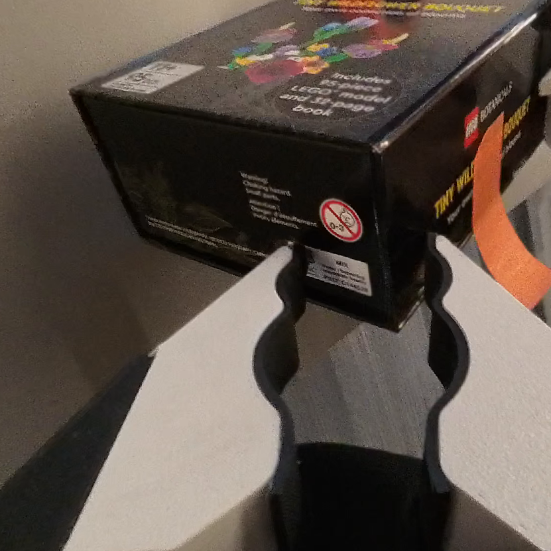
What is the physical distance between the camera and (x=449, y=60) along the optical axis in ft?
0.47

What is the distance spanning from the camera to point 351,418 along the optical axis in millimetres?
1383

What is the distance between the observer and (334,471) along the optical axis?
0.54m

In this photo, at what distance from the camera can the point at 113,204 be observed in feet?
0.69

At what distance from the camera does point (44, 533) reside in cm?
7.1

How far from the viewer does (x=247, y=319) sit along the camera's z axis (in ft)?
0.34
